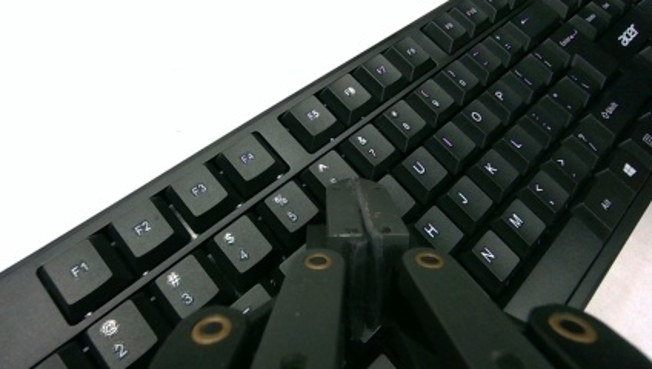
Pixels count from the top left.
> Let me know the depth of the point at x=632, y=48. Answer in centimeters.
about 18.0 cm
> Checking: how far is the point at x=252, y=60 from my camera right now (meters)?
about 0.157 m
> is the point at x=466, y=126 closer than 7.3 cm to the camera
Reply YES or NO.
NO
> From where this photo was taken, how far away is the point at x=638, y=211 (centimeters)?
about 13.6 cm
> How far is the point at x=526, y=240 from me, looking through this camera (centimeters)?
about 11.6 cm
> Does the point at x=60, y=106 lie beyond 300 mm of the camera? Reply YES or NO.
NO
